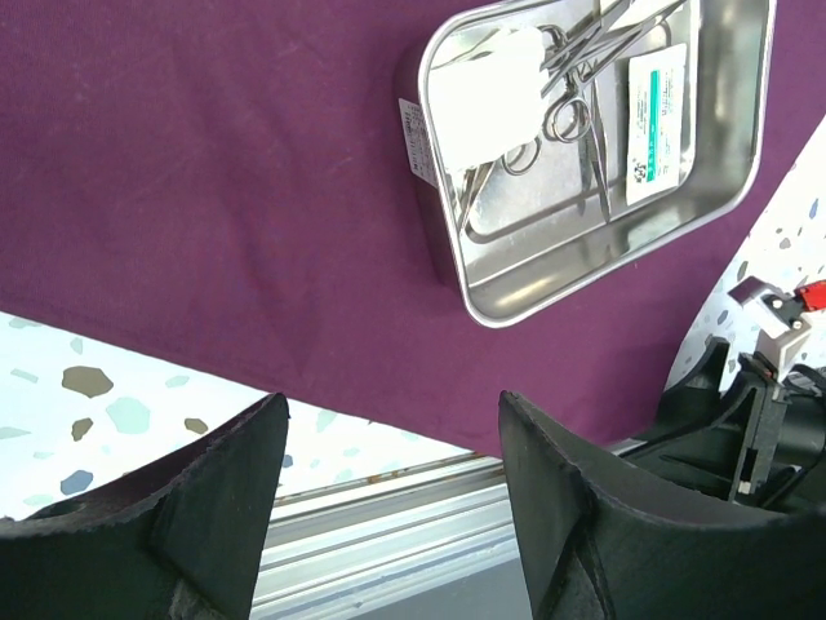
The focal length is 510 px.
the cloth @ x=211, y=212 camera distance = 23.3 cm
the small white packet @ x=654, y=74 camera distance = 31.9 cm
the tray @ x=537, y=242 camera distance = 33.0 cm
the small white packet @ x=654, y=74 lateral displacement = 15.9 cm right
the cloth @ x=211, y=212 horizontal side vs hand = left
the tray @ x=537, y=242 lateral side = right
